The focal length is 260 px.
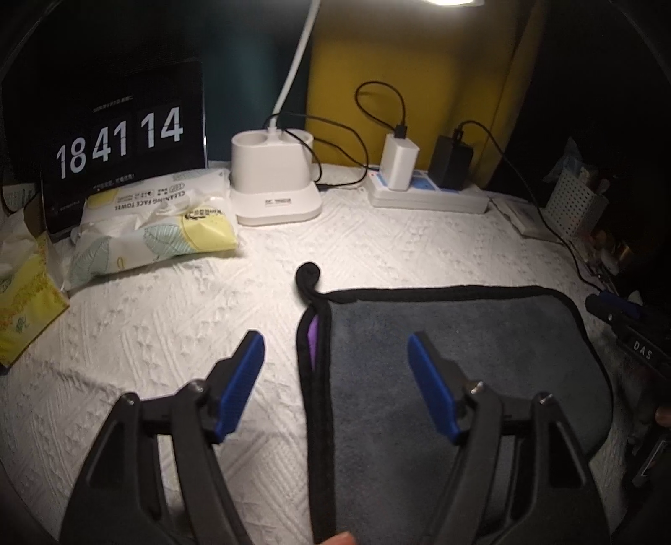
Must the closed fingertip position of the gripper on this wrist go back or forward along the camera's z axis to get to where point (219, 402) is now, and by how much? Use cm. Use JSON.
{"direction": "back", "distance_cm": 6.3}

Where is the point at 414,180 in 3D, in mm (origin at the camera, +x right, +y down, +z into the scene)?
(107, -119, 315)

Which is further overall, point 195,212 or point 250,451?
point 195,212

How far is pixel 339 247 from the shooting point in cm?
24.0

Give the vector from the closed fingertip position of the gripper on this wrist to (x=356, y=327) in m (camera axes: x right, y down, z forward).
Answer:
(0.017, 0.005, 0.044)

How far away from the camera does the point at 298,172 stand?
0.885 ft

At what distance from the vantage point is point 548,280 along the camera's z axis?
24.9 centimetres

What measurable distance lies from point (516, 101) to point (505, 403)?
396 millimetres

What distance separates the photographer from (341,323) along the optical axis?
0.578ft

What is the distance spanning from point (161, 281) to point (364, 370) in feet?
0.577

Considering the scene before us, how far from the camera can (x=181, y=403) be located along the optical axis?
2.46 inches

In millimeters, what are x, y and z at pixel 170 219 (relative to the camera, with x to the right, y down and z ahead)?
(-134, -42, 179)

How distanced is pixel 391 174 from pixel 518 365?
9.38 inches

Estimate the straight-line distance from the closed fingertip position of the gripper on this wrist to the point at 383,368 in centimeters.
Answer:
5.0

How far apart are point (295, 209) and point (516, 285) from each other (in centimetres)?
25.8

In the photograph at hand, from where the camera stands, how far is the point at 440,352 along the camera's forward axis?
0.165 m

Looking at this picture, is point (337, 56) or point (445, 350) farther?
point (337, 56)

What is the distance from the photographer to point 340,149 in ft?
1.079

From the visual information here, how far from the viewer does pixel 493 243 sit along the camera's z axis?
284 mm

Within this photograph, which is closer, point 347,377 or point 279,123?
point 347,377

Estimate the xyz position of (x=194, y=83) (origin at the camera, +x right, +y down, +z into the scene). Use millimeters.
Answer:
(-163, -220, 209)

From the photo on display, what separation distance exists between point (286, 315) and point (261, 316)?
0.018m

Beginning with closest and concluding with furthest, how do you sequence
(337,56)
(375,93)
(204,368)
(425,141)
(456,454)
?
(456,454), (204,368), (337,56), (375,93), (425,141)

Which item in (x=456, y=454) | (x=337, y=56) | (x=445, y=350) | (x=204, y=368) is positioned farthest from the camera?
(x=337, y=56)

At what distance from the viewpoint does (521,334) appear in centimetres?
17.9

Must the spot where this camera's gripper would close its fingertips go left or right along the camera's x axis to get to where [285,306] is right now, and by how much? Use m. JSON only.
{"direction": "left", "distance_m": 0.035}

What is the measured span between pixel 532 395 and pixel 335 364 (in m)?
0.159
